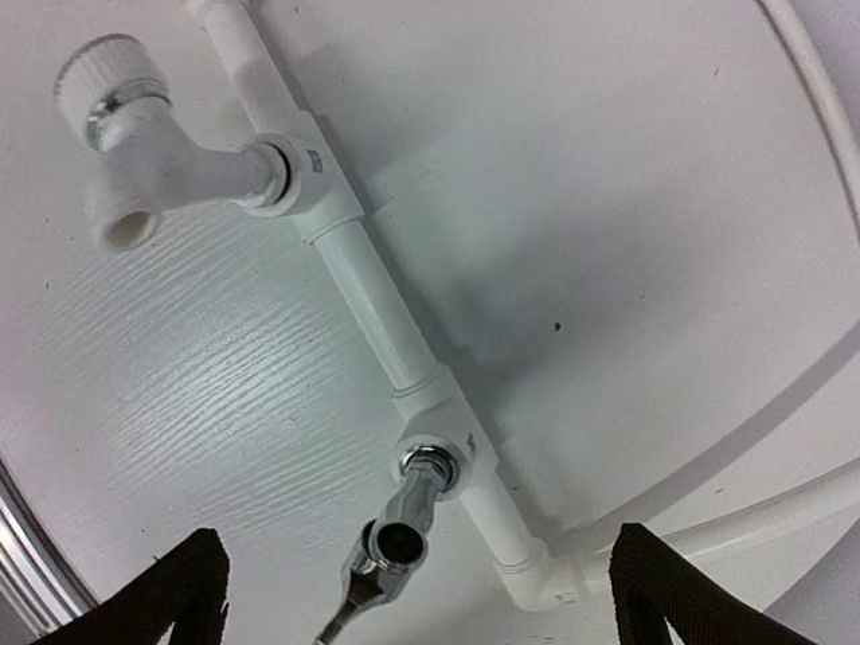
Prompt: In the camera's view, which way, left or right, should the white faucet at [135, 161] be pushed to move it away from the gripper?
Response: left

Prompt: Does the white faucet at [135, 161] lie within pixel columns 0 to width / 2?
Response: yes

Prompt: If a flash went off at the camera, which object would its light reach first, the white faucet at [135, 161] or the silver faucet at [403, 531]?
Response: the white faucet

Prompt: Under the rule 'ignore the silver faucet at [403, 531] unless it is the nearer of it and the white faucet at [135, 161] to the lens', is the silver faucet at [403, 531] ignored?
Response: yes

